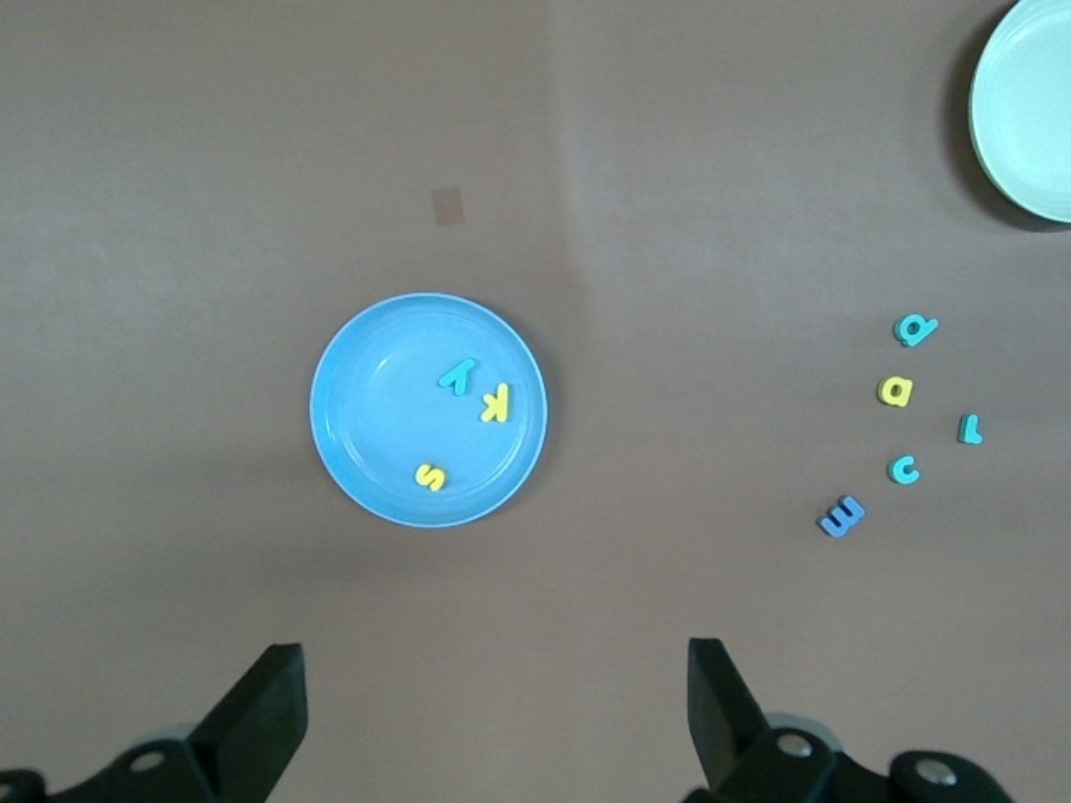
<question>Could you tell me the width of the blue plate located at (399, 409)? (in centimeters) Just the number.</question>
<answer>19.7</answer>
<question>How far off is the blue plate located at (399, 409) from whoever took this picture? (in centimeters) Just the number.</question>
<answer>56.1</answer>
